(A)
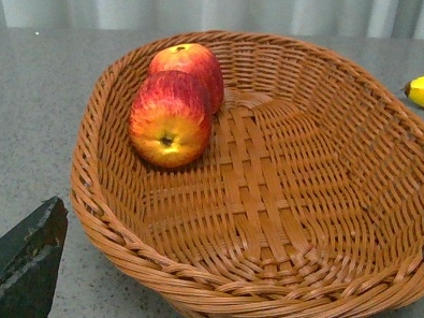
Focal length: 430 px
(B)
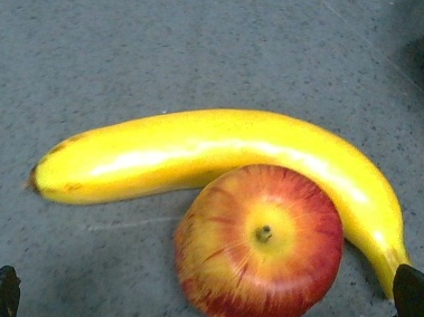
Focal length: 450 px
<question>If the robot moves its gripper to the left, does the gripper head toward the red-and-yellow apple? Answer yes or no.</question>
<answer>No</answer>
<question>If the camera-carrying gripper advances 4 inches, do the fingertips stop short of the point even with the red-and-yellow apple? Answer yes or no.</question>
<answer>No</answer>
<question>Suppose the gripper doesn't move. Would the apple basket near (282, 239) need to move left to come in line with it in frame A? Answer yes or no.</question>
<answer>Yes</answer>
